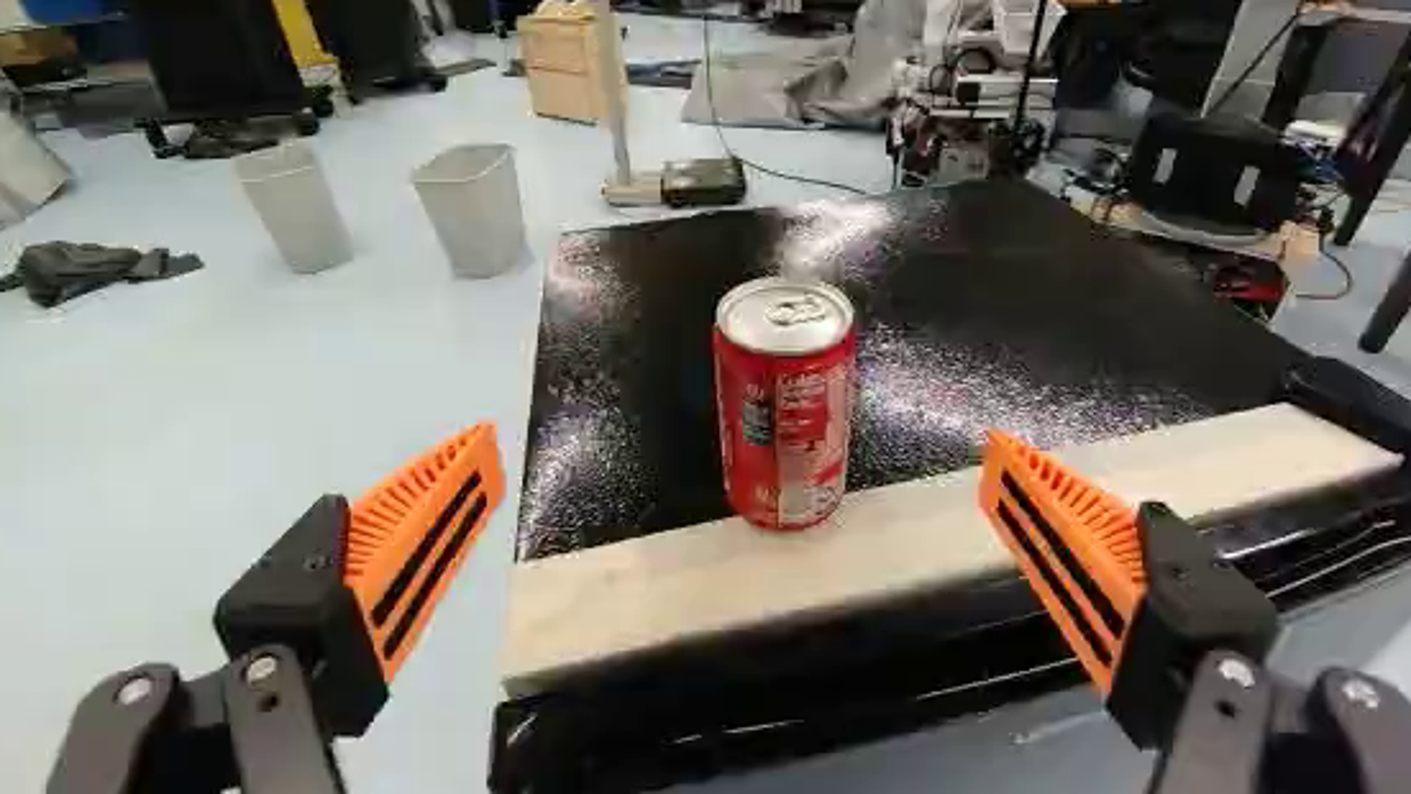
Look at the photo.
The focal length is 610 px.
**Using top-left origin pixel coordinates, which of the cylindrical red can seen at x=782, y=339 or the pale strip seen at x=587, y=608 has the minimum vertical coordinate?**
the cylindrical red can

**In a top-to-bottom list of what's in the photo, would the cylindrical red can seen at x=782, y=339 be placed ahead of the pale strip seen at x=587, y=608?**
yes

